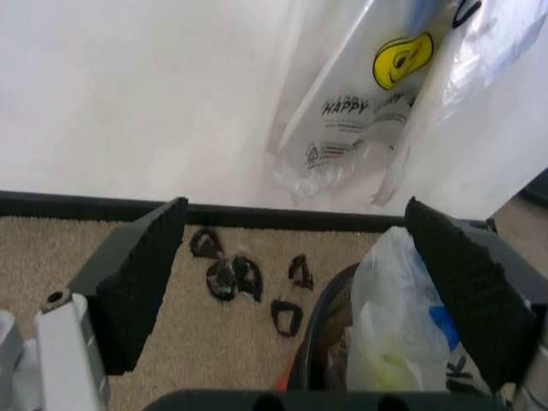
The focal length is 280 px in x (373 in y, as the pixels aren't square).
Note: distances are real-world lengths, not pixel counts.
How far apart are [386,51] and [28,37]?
426 millimetres

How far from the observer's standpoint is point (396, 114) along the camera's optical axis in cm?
42.9

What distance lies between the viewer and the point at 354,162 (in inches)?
18.43

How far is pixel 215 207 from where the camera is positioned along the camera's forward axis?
1.860 ft

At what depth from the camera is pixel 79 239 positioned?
51.9cm

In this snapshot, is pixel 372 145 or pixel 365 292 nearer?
pixel 365 292

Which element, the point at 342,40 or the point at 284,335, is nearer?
the point at 342,40

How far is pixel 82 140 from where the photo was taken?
42.4cm

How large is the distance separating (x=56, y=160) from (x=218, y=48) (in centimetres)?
30.4

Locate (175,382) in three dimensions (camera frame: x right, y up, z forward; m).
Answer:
(-0.160, -0.218, 0.455)

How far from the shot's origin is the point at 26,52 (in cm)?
33.3

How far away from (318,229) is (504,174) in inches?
16.85

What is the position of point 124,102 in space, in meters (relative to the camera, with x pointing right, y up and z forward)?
(-0.209, 0.109, 0.391)

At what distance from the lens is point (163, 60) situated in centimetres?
36.0

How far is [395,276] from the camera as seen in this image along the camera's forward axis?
0.31 meters

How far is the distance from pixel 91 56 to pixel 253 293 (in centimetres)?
39.3

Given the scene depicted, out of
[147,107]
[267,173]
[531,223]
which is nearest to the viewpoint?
[147,107]

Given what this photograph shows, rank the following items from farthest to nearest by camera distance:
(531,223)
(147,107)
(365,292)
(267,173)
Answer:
1. (531,223)
2. (267,173)
3. (147,107)
4. (365,292)

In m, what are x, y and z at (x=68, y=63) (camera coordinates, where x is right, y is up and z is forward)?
(-0.255, 0.133, 0.347)

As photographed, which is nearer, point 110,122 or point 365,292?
point 365,292

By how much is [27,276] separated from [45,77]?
10.78 inches

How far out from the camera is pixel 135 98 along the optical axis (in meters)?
0.39

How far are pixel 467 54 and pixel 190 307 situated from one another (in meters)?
0.50
